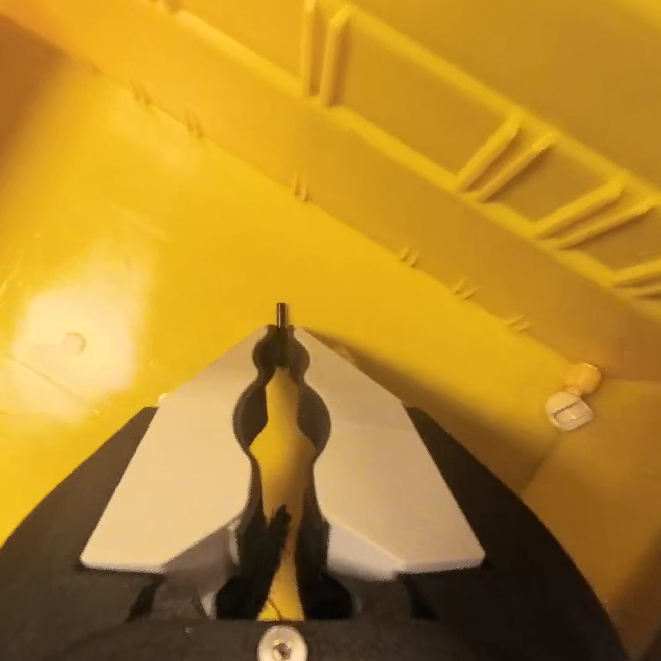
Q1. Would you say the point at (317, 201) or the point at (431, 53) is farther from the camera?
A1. point at (317, 201)

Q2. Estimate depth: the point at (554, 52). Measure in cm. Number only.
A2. 7.2

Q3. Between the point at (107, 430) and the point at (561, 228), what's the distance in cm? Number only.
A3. 15.4

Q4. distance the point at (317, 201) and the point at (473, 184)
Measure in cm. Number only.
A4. 6.2

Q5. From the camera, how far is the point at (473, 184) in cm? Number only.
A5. 10.7

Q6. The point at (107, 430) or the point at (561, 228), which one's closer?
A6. point at (561, 228)

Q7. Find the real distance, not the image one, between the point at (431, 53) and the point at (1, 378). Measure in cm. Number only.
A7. 16.7

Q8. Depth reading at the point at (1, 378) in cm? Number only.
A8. 14.1

